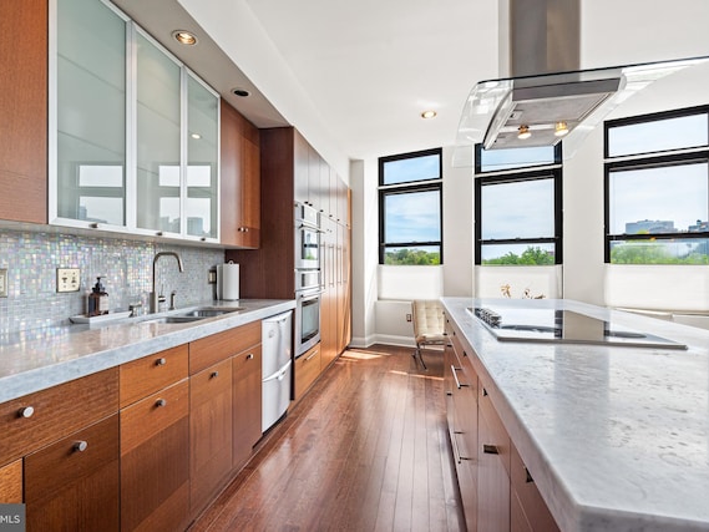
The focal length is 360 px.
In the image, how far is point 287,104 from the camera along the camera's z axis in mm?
2919

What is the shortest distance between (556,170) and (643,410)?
472 centimetres

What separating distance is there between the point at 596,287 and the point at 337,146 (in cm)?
364

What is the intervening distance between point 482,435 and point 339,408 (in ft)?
6.64

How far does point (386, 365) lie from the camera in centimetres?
439

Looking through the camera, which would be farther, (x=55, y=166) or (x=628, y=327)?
(x=628, y=327)

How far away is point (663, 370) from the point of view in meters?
0.97

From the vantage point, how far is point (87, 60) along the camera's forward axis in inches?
55.5

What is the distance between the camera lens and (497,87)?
168 centimetres

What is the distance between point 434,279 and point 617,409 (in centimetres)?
479

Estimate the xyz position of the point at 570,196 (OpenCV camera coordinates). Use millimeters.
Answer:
(2626, -854, 4495)

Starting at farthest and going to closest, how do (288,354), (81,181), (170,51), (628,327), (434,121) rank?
(434,121)
(288,354)
(170,51)
(628,327)
(81,181)

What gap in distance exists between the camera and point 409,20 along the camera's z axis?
2434mm

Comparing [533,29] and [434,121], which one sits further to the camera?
[434,121]

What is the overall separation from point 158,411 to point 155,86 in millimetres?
1603

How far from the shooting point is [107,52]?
1518mm

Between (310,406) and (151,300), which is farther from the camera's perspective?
(310,406)

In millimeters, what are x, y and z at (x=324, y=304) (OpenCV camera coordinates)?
(-340, 428, 3923)

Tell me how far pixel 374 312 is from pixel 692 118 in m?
4.43

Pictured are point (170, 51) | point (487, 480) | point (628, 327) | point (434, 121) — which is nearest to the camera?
point (487, 480)

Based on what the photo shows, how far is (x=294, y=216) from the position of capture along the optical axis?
3.02m

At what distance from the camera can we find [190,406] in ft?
5.14

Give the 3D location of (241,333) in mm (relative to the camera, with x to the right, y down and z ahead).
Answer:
(-667, 394, 2051)
